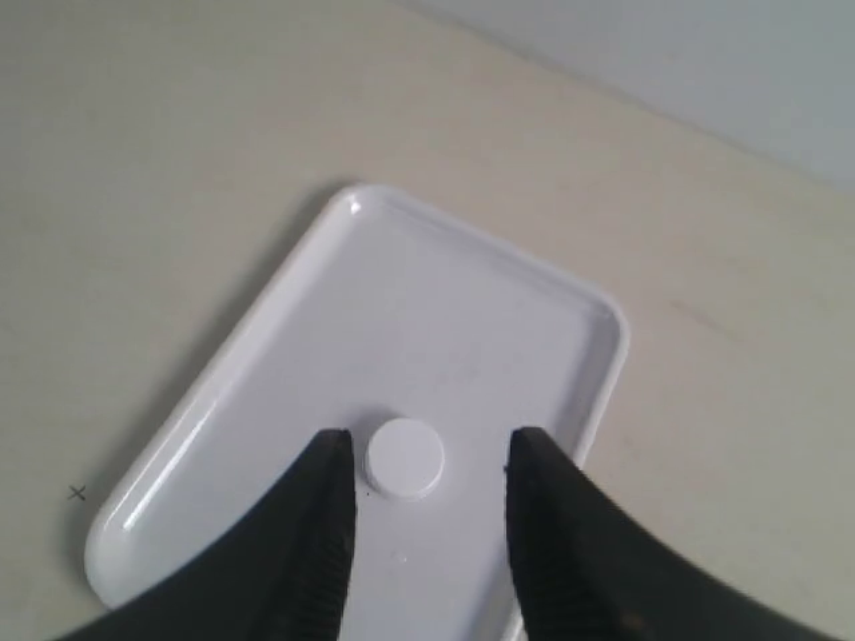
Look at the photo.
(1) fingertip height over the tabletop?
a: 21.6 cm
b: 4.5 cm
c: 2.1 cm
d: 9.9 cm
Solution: a
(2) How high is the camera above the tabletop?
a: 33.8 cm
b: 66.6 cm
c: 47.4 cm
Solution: a
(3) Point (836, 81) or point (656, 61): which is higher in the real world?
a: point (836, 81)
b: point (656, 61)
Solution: a
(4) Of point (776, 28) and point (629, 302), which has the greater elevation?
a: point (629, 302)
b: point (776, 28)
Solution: b
